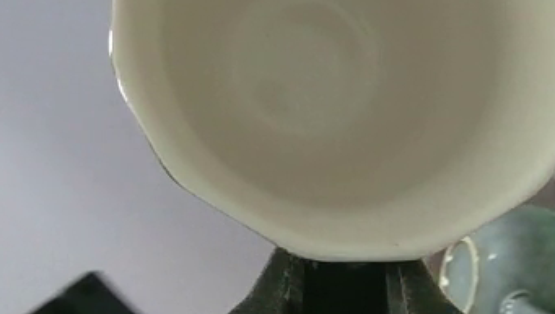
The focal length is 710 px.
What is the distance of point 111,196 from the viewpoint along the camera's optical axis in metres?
0.801

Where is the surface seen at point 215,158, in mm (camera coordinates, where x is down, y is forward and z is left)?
(0, 118, 10)

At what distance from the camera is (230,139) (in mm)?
132

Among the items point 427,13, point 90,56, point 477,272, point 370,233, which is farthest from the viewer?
point 90,56

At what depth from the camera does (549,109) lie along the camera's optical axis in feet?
0.371

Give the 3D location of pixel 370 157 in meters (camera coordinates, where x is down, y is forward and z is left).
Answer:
(0.000, 0.138, -0.018)

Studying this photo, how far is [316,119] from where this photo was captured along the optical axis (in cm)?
14.1

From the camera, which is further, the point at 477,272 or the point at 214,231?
the point at 214,231

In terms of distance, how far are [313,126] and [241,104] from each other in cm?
1.5

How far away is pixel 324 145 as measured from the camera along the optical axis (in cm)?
14.0

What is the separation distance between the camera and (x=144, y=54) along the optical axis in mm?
110

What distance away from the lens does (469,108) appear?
0.131m

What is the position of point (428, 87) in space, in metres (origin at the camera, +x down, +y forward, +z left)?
(-0.014, 0.138, -0.030)

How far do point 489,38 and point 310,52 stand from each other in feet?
0.115

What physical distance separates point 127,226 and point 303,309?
0.712m

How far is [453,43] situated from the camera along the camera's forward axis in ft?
0.443

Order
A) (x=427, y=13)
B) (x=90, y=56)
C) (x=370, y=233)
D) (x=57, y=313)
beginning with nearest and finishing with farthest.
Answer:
(x=370, y=233) → (x=427, y=13) → (x=57, y=313) → (x=90, y=56)

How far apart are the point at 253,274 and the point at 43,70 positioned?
32.0cm

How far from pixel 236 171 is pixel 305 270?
0.068 feet

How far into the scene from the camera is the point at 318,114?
141 mm

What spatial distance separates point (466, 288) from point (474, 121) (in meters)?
0.277

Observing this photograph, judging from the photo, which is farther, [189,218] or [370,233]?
[189,218]

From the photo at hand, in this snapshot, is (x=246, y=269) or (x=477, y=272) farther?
(x=246, y=269)
